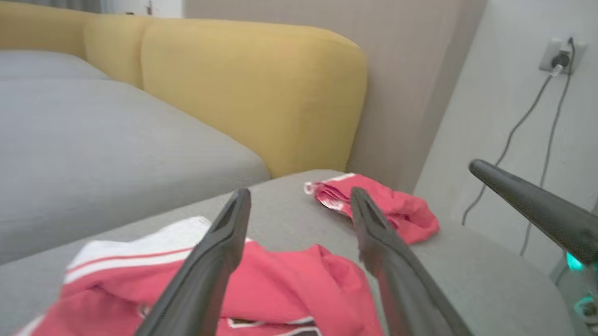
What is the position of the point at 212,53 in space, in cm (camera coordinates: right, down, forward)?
(-28.4, -37.9, 84.9)

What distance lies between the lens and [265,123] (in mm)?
721

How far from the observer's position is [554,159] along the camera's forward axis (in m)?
0.761

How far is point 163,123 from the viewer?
712mm

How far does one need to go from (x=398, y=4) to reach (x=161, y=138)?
0.745 metres

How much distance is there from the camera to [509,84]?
0.803 m

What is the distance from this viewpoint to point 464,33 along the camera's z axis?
0.739 meters

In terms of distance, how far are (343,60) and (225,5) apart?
90.8cm

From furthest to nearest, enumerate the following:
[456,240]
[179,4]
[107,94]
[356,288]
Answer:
[179,4], [107,94], [456,240], [356,288]

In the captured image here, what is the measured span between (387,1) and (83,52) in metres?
2.295

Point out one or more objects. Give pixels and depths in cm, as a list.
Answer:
- wall socket (559, 56): 70.1 cm
- garment (288, 278): 19.1 cm
- yellow sofa backrest (256, 87): 72.7 cm

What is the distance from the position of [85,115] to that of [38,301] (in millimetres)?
620

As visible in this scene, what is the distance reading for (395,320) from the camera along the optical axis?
2.55 inches

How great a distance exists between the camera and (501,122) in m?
0.833

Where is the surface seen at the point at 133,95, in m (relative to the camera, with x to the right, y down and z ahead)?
(-0.633, -0.279, 0.969)

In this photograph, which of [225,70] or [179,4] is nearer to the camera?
[225,70]

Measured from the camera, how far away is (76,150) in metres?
0.485

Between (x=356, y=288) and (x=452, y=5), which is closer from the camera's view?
(x=356, y=288)
